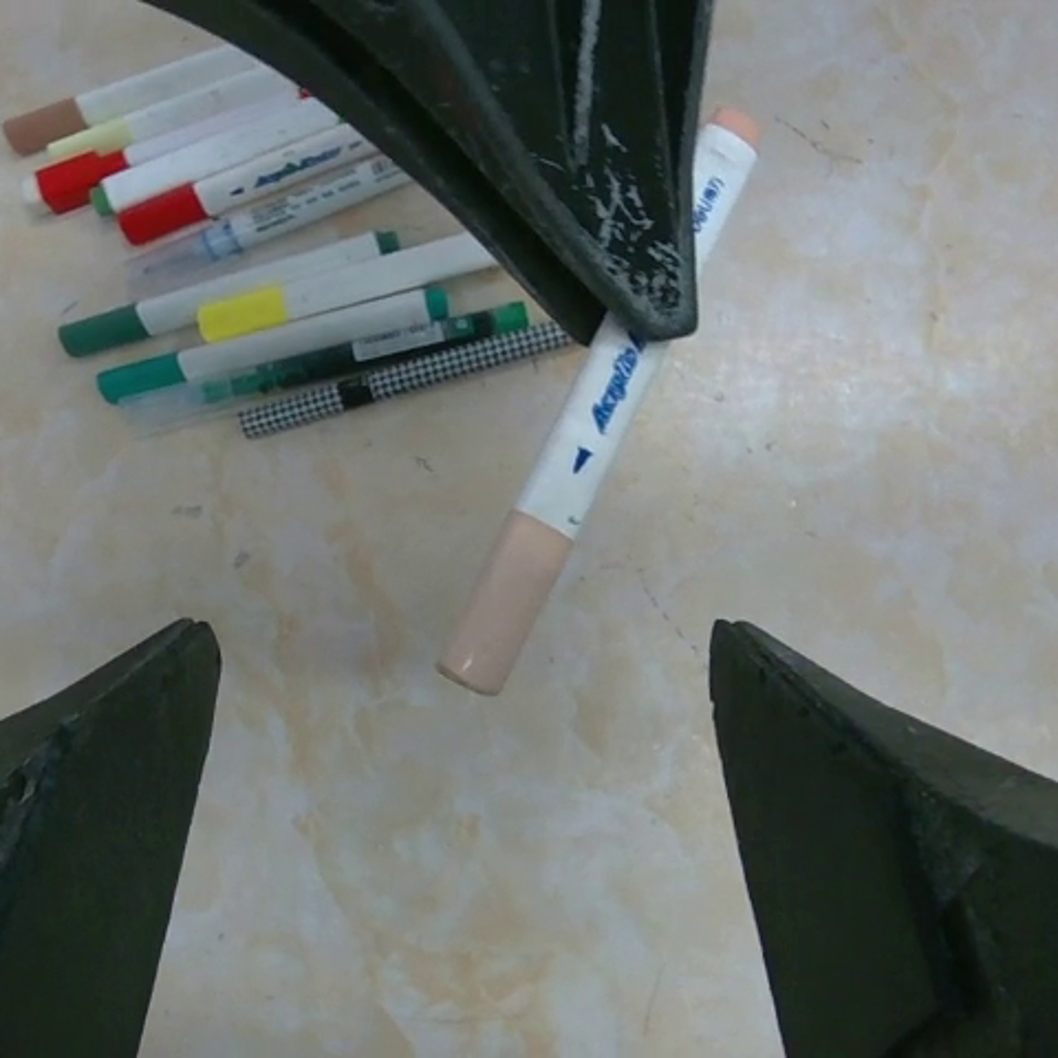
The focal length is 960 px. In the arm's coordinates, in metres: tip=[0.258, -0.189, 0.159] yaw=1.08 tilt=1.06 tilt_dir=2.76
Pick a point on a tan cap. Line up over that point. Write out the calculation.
Tan cap: at (532, 549)
Going straight down, the gripper lands at: (471, 655)
Gap right in the picture ≈ 0.010 m
Gap up in the picture ≈ 0.018 m
Picture right, in the arm's axes = (cos(yaw), sin(yaw)) = (cos(1.08), sin(1.08)) = (0.471, 0.882)
Picture up, in the arm's axes = (-sin(yaw), cos(yaw)) = (-0.882, 0.471)
Move = gap right * picture right + gap up * picture up = 0.010 * (0.471, 0.882) + 0.018 * (-0.882, 0.471) = (-0.011, 0.017) m
New position = tip + move = (0.258, -0.189) + (-0.011, 0.017) = (0.247, -0.172) m
Length of the move = sqrt((-0.011)^2 + 0.017^2) = 0.02025 m
Lined up before the move (within 0.02 m)? 0.02025 >= 0.02, so no
